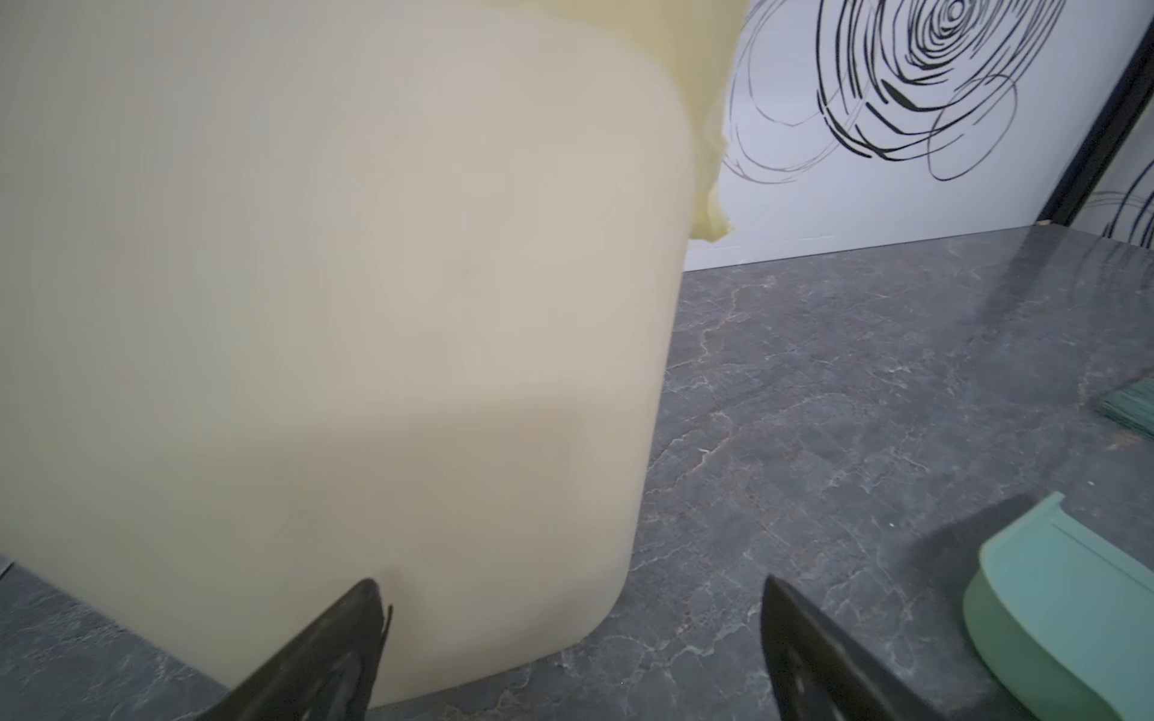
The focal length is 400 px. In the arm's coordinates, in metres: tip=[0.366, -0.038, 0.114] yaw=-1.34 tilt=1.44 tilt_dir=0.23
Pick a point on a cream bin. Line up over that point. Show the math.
Cream bin: at (313, 313)
Going straight down, the gripper lands: below the picture
Gap right in the picture ≈ -0.040 m
Gap up in the picture ≈ 0.009 m
Picture right, in the arm's axes = (cos(yaw), sin(yaw)) = (cos(-1.34), sin(-1.34)) = (0.229, -0.973)
Picture up, in the arm's axes = (-sin(yaw), cos(yaw)) = (0.973, 0.229)
Move = gap right × picture right + gap up × picture up = -0.040 × (0.229, -0.973) + 0.009 × (0.973, 0.229) = (0.000, 0.041) m
New position = tip + move = (0.366, -0.038) + (0.000, 0.041) = (0.366, 0.003) m
Distance to move = √(0.000² + 0.041²) = 0.041 m
Lined up before the move (within 0.02 m)? 0.041 ≥ 0.02, so no
